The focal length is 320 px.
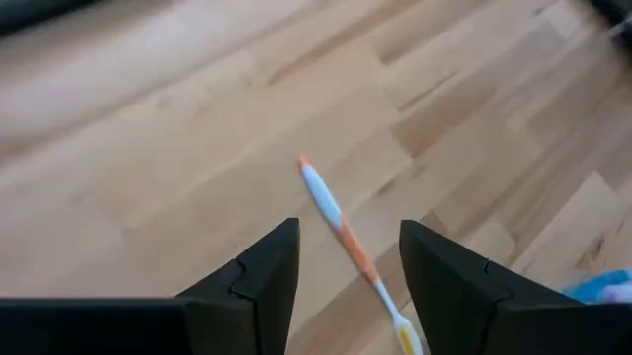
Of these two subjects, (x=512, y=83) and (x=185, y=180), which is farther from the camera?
(x=512, y=83)

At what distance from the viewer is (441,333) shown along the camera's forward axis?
0.07 meters

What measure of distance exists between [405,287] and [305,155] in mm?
143

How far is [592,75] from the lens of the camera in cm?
40.9

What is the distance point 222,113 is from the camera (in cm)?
28.2

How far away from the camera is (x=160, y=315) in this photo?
0.03 m

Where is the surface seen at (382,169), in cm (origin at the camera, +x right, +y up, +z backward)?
(6.1, 1.0, -30.2)

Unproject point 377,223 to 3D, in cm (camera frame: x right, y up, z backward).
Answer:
(5.3, -3.8, -28.4)

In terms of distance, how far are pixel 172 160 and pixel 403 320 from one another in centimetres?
23.1

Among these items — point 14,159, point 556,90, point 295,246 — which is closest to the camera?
point 295,246

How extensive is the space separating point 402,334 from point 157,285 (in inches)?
7.62

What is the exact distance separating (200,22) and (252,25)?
4.9cm

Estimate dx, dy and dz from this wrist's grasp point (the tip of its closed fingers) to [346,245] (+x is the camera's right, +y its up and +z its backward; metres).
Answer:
(0.014, -0.036, -0.161)

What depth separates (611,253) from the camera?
1.082 ft

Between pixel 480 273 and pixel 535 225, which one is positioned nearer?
pixel 480 273

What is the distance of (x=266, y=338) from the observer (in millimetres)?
64

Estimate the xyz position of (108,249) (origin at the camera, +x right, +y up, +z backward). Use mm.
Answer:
(-152, -51, -229)

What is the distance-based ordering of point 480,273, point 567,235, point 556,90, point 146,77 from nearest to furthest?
point 480,273, point 146,77, point 567,235, point 556,90

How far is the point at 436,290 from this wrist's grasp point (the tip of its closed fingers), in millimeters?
39

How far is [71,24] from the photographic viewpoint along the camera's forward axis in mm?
274

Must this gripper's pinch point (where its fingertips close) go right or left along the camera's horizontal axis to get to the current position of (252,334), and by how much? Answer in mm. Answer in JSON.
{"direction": "left", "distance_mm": 22}

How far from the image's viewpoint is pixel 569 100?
0.39m

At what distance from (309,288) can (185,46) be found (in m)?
0.24

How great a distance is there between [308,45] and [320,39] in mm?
16

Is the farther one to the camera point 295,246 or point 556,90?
point 556,90

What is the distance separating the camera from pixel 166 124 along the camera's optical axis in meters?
0.27

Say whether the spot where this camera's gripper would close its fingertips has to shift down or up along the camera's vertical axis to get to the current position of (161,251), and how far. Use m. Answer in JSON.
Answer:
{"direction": "down", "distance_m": 0.035}
